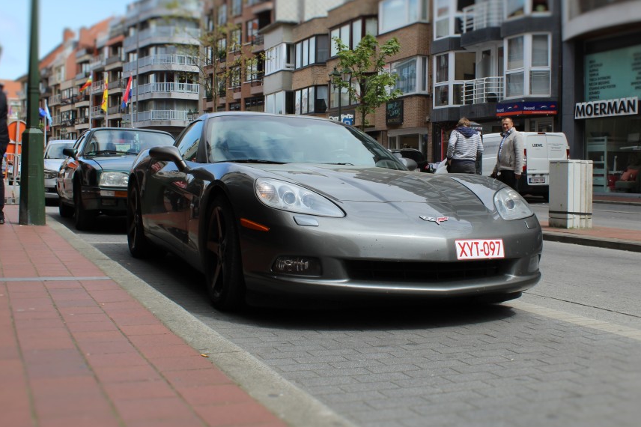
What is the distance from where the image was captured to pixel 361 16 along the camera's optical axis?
43291 millimetres

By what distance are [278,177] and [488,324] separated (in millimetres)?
1570

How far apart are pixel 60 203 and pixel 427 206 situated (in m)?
9.63

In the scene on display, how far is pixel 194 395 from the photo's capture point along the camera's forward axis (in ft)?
9.85

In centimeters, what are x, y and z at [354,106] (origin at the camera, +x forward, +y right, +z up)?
(4192, 190, 595)

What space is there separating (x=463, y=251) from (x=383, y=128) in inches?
1498

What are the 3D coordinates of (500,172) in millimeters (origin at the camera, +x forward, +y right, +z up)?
(13248, 3182, 721)

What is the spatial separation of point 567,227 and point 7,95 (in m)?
9.35

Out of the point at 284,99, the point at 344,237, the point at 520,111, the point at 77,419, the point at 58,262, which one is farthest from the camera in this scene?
the point at 284,99

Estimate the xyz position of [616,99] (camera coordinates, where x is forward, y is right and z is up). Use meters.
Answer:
(2.78, 1.11, 0.43)

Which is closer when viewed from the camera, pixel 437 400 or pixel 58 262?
pixel 437 400

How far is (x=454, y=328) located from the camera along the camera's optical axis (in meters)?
4.48

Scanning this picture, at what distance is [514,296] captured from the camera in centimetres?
482

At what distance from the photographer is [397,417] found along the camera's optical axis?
289 cm

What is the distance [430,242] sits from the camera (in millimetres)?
4259

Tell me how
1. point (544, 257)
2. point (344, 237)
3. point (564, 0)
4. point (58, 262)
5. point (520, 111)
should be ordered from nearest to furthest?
point (564, 0) < point (344, 237) < point (58, 262) < point (544, 257) < point (520, 111)

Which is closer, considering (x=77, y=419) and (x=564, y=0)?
(x=77, y=419)

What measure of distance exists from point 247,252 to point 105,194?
5883mm

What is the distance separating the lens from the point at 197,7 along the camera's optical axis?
556 inches

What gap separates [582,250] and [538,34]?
24.4m

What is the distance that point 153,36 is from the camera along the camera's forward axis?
11.7 meters

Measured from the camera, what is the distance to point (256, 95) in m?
41.0

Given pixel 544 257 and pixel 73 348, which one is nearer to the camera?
pixel 73 348
